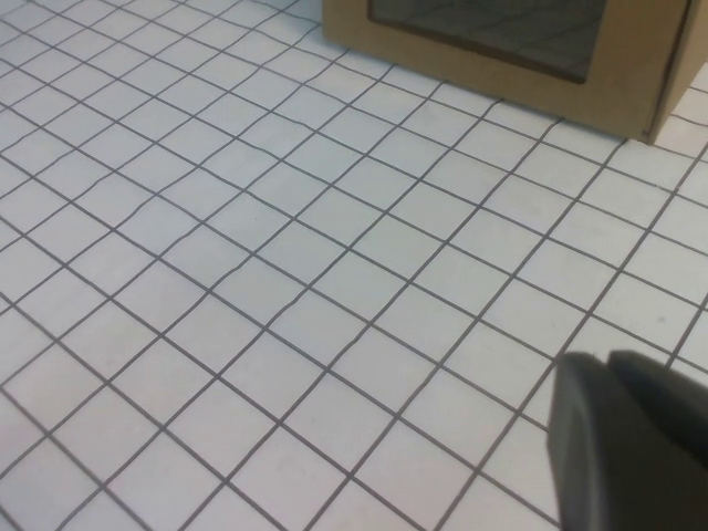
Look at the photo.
How far from the spot at pixel [386, 329] is the spot at pixel [346, 376], in mm? Tell me briefly.
That's roughly 38 mm.
Let me know the depth of the spot at pixel [438, 470]. Answer in mm. Tell me briefly.
I'd say 326 mm.
Give an estimate of the distance between the spot at pixel [187, 101] and the spot at pixel [496, 118]. Answer in mm. Tell me briefly.
Approximately 249 mm.
I want to know how far the spot at pixel [496, 118] is from the camera. Answer in mm. Tell me briefly.
500 mm, roughly.
From this vantage point, how far off is the spot at pixel [579, 81], in mm? Tell me briefly.
Roughly 461 mm.
